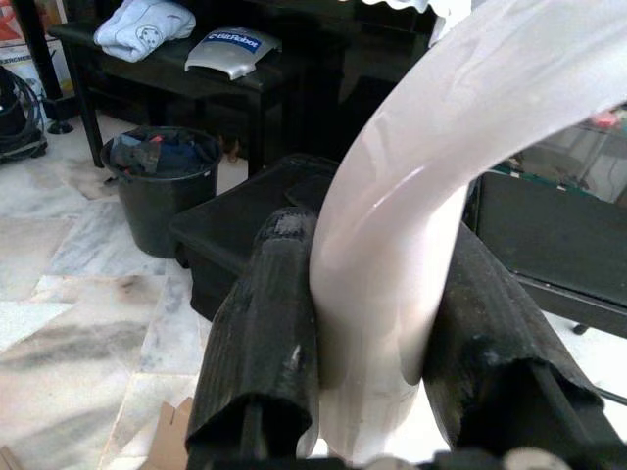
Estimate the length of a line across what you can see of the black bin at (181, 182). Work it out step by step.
Physical span ~ 25.0 cm
Opposite edges: (122, 206), (217, 168)
Span in pixels = sqrt((217 - 122)**2 + (206 - 168)**2) = 102 px
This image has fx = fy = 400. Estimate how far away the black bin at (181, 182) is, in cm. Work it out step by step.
Depth = focal length * physical span / span in pixels = 400 * 25.0 / 102 = 98.0 cm
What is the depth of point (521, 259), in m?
0.59
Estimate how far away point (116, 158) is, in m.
0.92
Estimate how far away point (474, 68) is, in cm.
7.1
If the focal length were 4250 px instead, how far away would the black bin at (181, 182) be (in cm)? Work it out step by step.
Depth = focal length * physical span / span in pixels = 4250 * 25.0 / 102 = 1041.7 cm
